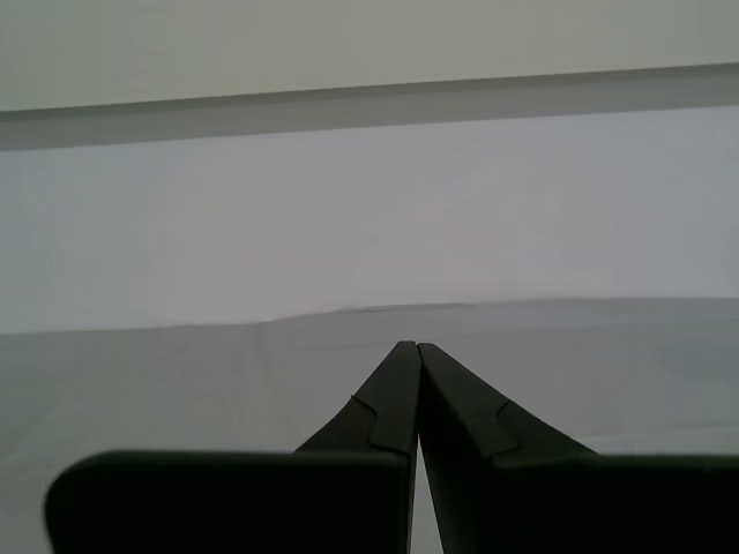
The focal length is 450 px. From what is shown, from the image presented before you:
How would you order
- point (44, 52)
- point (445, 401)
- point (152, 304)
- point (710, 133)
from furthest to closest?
point (152, 304), point (710, 133), point (44, 52), point (445, 401)

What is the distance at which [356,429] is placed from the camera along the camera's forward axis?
6.3 centimetres

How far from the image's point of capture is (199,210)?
49.4cm

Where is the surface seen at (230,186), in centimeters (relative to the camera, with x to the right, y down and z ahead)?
(-15.8, -10.0, 48.1)

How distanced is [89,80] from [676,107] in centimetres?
55.5

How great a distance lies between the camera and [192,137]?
455 mm

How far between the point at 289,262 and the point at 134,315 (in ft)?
0.712

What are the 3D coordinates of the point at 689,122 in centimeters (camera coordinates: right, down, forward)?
(31.6, -15.8, 44.8)

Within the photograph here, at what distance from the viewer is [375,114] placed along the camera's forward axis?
1.460ft

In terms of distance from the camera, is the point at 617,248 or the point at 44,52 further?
the point at 617,248

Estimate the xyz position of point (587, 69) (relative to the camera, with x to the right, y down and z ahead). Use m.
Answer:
(0.184, -0.184, 0.388)

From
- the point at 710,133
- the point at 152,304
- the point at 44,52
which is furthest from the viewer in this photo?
the point at 152,304

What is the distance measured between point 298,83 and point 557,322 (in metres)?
0.395

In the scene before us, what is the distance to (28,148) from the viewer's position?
45.9 centimetres

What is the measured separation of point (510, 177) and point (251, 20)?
290 millimetres

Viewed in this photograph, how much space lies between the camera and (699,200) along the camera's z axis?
488 millimetres

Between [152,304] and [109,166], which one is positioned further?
[152,304]

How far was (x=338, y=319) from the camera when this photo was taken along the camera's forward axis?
56.8cm

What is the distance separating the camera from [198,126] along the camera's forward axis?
44.9cm

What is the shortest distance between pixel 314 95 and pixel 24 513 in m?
0.455

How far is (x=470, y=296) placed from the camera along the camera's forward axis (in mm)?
551

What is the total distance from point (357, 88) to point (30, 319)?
0.506 m
